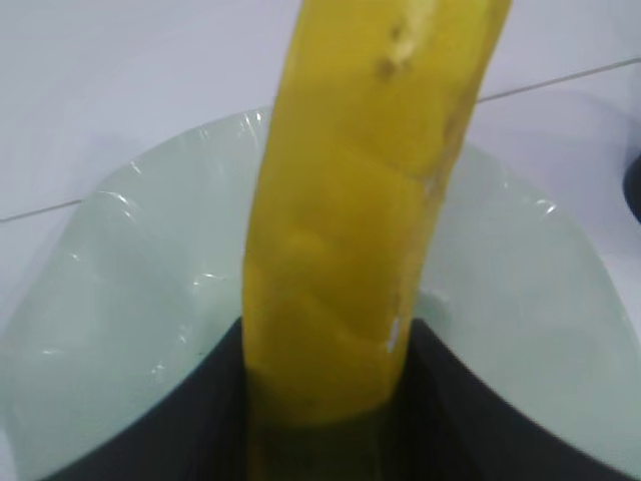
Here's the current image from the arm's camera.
> how far behind the banana at (x=351, y=221), depth-wise, is the plate at (x=119, y=300)?
[A] 14.1 cm
[B] 6.5 cm
[C] 1.4 cm
[D] 3.0 cm
[A] 14.1 cm
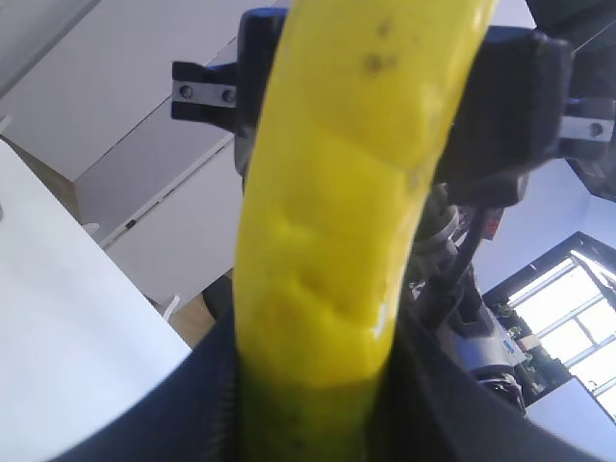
> how far behind the yellow banana at (x=337, y=212), depth-wise, is the spot at (x=88, y=124)?
[A] 181.9 cm
[B] 812.8 cm
[C] 1718.0 cm
[D] 384.5 cm
[A] 181.9 cm
